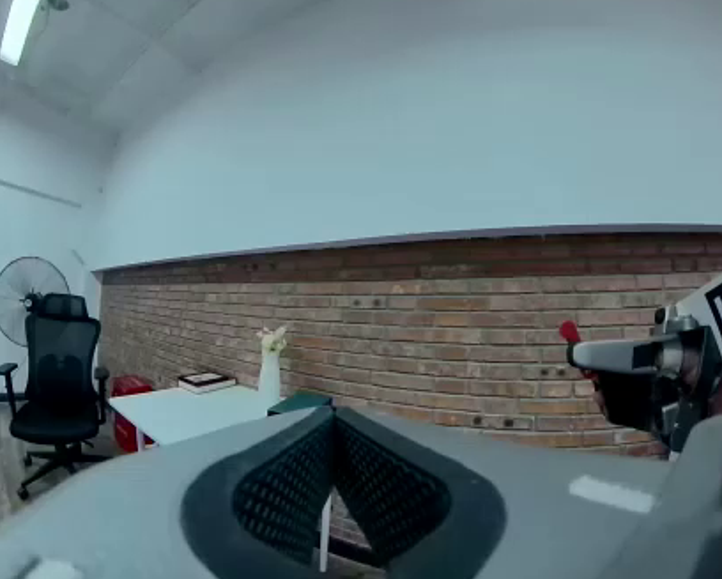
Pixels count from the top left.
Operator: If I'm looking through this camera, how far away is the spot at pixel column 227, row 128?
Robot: 134.1 cm.
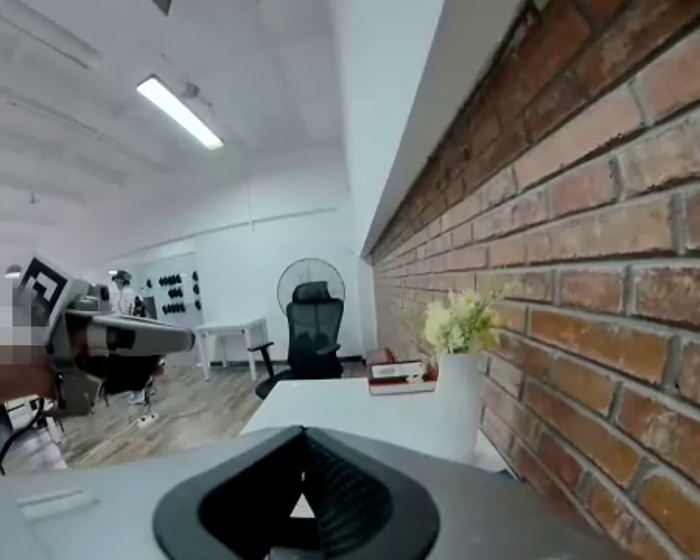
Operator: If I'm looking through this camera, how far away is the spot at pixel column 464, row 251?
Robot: 59.2 cm.
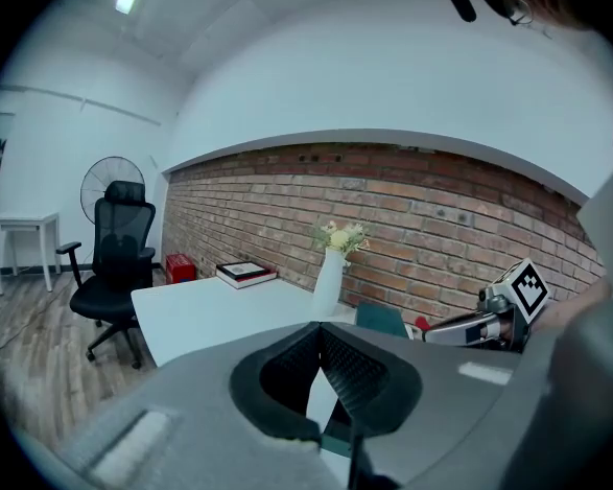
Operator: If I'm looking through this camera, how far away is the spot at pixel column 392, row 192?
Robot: 54.9 cm.
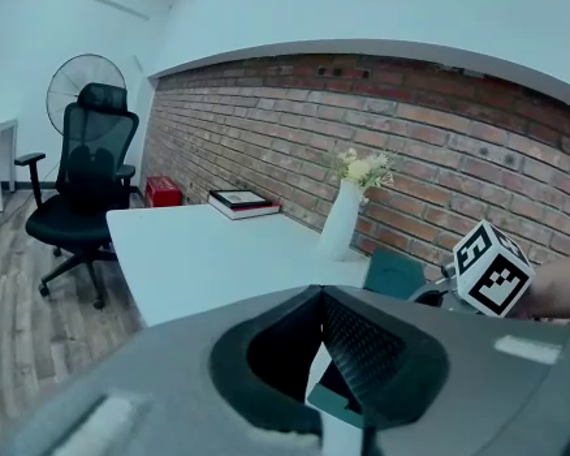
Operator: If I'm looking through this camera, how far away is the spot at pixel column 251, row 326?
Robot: 7.3 cm.
